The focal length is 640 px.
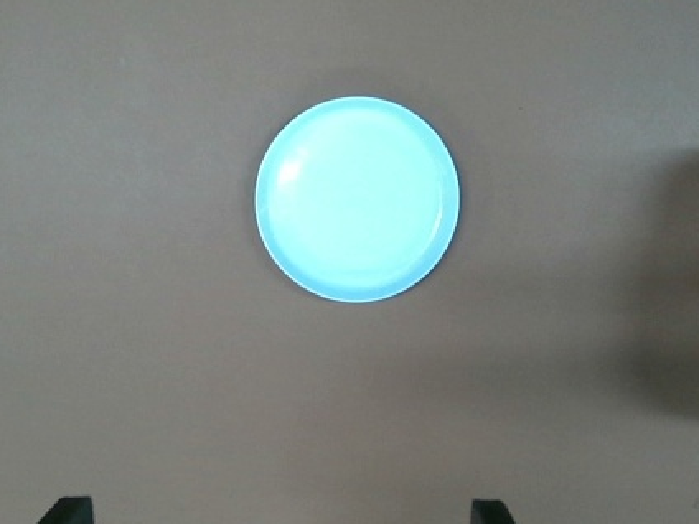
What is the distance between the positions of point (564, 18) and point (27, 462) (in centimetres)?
66.9

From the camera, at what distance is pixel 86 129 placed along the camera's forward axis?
1.948 feet

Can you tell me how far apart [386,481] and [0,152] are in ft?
1.611

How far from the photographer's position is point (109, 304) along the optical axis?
610 millimetres

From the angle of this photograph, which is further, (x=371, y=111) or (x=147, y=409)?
(x=147, y=409)

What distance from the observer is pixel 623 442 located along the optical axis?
0.625 m

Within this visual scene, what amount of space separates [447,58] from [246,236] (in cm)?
24.5

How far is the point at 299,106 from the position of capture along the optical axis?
0.593 meters

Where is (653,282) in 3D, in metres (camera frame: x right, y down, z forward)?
(0.285, 0.020, 0.610)

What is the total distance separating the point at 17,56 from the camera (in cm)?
58.7

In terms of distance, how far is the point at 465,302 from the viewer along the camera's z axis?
2.006 feet

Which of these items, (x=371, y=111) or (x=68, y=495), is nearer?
(x=371, y=111)

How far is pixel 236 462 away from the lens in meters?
0.625

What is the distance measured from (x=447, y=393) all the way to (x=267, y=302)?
0.195 m

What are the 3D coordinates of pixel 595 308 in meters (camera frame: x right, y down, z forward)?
(0.233, 0.045, 0.612)

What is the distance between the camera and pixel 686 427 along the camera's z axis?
2.047 ft

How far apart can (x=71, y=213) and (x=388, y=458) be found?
1.276 feet

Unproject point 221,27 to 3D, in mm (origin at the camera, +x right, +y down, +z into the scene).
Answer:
(-117, -213, 586)

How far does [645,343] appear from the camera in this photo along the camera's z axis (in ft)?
2.020

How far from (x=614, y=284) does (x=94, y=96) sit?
0.517 meters
